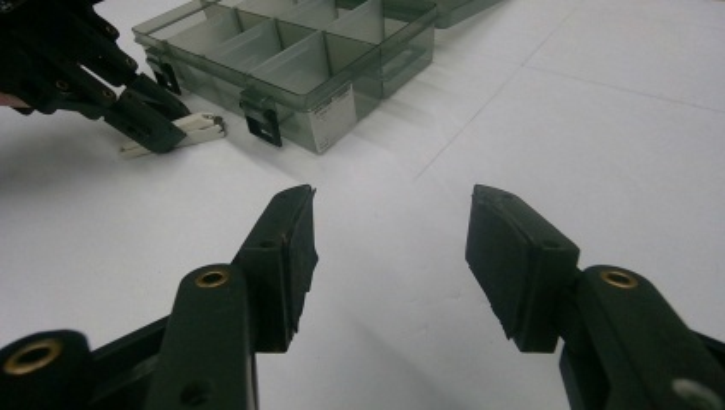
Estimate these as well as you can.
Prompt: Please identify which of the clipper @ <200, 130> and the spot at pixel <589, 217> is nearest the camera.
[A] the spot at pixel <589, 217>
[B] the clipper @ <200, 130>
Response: [A]

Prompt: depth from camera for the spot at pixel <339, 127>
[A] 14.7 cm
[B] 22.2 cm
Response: [B]

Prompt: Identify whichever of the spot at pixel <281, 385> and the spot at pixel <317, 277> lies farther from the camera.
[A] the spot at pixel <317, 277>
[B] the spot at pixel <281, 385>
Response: [A]

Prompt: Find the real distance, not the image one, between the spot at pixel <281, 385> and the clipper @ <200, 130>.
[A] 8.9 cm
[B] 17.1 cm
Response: [B]

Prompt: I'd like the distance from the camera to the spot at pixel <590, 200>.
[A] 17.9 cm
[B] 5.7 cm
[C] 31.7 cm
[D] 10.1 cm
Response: [A]

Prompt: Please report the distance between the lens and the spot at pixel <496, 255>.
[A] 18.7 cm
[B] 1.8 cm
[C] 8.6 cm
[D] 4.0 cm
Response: [C]

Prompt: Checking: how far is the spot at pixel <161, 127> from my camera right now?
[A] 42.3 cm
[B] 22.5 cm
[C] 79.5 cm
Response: [B]

